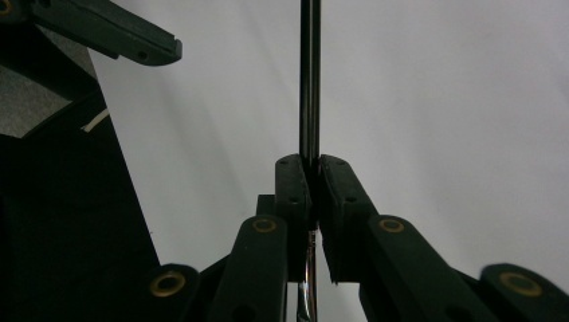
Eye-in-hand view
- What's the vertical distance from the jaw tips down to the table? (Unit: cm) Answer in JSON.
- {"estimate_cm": 9.5}
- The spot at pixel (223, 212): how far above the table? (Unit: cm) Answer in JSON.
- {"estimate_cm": 0.0}
